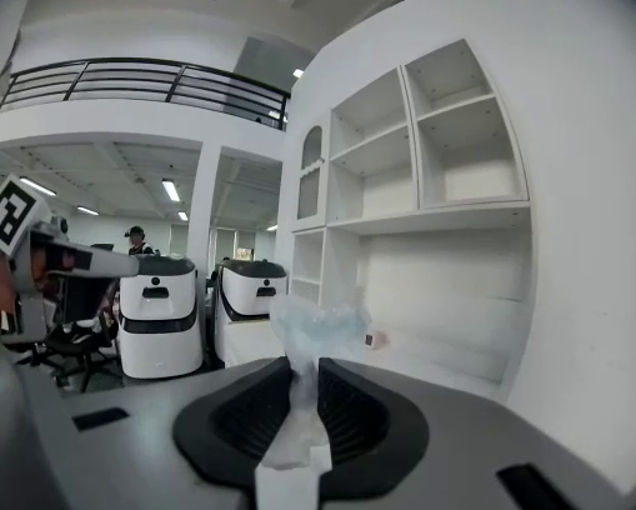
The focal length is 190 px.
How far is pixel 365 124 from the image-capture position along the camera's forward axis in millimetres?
931

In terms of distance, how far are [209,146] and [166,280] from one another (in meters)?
1.570

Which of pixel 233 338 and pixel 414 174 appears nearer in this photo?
pixel 414 174

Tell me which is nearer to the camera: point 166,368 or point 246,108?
point 166,368

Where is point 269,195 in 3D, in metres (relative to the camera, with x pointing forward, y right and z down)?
(3.831, -1.020, -1.268)

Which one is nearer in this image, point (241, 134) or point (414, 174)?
point (414, 174)

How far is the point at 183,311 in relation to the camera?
1.039 m

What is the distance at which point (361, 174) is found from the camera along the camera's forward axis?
3.075ft

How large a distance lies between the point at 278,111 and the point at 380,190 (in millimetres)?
2437

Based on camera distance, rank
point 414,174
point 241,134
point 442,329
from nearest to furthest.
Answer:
point 414,174
point 442,329
point 241,134

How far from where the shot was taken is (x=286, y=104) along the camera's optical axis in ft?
7.882

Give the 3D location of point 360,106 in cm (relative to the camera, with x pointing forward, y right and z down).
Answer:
(80.8, 21.8, -74.2)

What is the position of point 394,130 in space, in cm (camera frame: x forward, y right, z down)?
(57.7, 26.8, -43.6)

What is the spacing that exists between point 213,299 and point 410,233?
1619 mm

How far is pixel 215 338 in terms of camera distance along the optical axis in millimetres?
1365

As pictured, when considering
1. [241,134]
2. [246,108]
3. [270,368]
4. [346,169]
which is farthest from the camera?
[246,108]

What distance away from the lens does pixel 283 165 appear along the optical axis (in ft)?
7.222

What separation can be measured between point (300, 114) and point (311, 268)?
6.294 feet

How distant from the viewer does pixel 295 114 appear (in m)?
2.053

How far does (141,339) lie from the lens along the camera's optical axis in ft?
2.714

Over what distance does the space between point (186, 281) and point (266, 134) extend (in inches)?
77.85

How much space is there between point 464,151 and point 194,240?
2.147m

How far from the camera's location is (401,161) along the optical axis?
769mm
